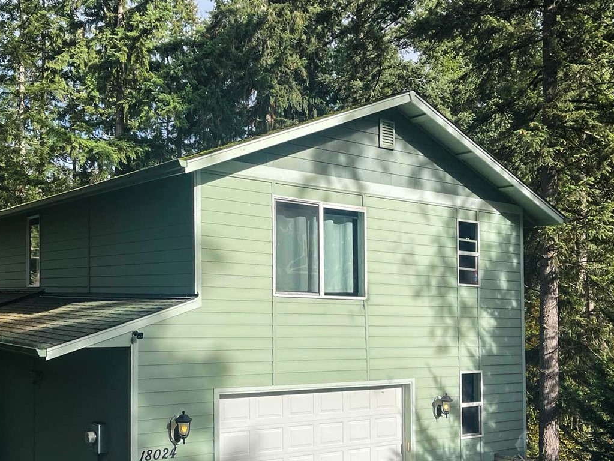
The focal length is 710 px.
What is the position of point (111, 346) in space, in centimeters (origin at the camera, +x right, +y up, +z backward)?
(-249, -147, -902)

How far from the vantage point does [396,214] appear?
12.6 m

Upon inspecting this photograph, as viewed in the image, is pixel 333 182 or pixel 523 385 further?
pixel 523 385

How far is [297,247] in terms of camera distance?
11.4 m

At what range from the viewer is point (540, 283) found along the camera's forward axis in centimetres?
1777

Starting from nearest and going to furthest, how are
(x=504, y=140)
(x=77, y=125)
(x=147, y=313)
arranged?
(x=147, y=313) < (x=504, y=140) < (x=77, y=125)

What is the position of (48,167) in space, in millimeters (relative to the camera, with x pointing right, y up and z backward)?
(-9984, 2446, -27471)

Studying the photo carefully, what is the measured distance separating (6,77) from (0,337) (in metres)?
22.9

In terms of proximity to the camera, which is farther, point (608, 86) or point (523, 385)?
point (608, 86)

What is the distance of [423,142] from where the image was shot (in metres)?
13.1

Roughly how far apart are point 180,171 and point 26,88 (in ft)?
66.7

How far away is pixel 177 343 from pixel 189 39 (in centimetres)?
2162

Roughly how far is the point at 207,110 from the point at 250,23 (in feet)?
12.6

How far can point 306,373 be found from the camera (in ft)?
36.7

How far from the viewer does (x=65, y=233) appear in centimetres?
1354

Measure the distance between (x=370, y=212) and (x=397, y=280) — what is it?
1328 millimetres

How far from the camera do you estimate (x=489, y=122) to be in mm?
21108

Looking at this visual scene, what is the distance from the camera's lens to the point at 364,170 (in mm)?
12138

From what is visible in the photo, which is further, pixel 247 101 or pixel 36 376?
pixel 247 101

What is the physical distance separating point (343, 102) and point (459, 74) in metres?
6.24

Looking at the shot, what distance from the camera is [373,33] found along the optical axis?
23.4m

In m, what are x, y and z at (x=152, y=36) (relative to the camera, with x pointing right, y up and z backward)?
(-6.10, 7.66, -28.13)

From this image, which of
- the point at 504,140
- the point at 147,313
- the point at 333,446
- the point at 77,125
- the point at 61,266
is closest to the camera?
the point at 147,313
